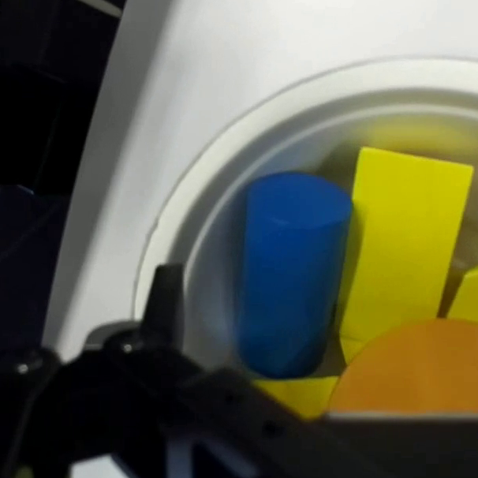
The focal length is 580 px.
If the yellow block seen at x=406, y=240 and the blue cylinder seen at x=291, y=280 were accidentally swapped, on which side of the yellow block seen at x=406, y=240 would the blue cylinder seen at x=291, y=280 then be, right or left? right
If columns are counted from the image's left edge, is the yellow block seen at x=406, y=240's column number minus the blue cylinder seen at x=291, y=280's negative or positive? positive
